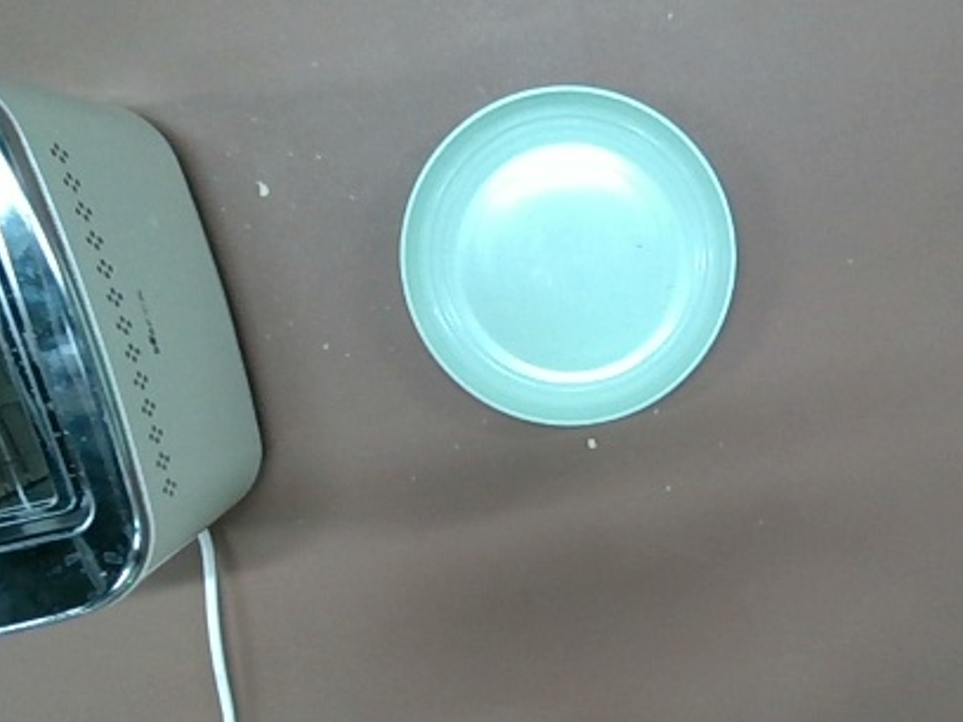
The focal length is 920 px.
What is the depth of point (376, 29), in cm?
53.4
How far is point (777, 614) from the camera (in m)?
0.621
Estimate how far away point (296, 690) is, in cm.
62.0
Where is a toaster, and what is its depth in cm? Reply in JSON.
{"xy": [24, 244], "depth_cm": 37.9}
